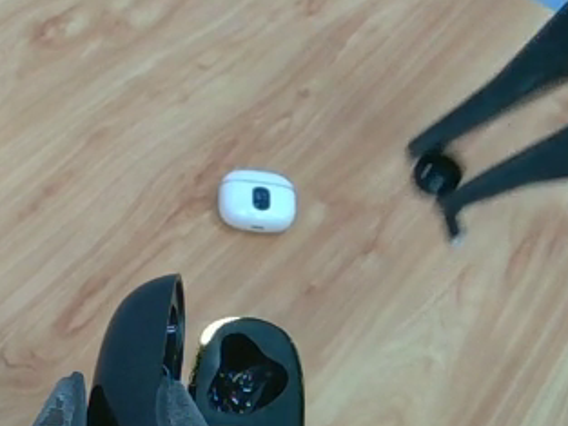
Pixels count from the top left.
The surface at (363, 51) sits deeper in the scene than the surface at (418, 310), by 14.2 cm.
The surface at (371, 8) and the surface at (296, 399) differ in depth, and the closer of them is the surface at (296, 399).
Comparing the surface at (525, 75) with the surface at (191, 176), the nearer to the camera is the surface at (525, 75).
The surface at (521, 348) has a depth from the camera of 56.6 cm.
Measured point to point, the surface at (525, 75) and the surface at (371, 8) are 51.5 cm apart.
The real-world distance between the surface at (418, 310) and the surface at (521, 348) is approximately 7.4 cm.
